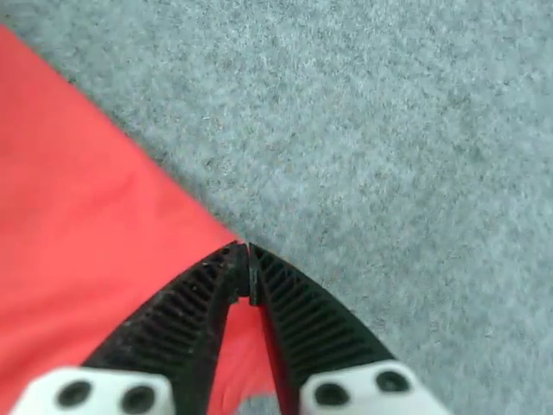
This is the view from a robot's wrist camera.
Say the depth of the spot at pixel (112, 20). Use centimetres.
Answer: Its depth is about 17.1 cm.
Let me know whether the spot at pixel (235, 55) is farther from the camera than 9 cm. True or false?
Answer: true
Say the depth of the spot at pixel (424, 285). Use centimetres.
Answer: Close to 21.9 cm.
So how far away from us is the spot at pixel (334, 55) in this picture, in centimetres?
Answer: 19.5 cm, roughly.
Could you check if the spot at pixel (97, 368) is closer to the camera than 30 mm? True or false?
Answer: false
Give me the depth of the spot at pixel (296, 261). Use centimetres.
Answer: Roughly 20.0 cm.
